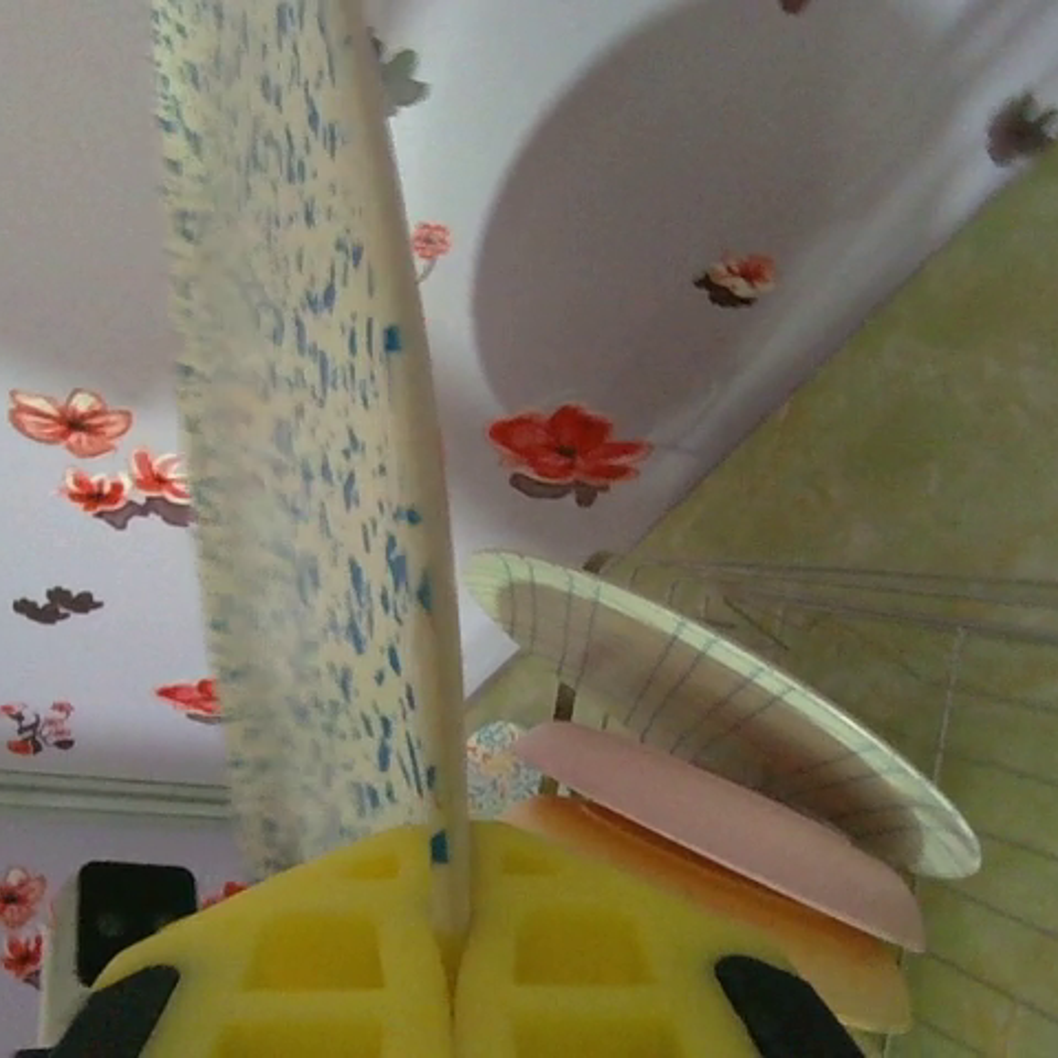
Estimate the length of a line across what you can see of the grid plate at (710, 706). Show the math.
Real span ≈ 24.4 cm
Edge pixels: (470, 591), (968, 827)
Span in pixels = √((968 - 470)² + (827 - 591)²) = 551 px
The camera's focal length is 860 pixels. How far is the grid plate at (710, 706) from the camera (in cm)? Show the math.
Distance = focal length · real span / span in pixels = 860 · 24.4 / 551 = 38.1 cm
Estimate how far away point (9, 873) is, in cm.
84.2
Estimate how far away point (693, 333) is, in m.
0.511
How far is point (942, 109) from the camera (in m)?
0.412
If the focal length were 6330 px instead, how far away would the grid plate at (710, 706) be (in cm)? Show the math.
Distance = focal length · real span / span in pixels = 6330 · 24.4 / 551 = 280.3 cm
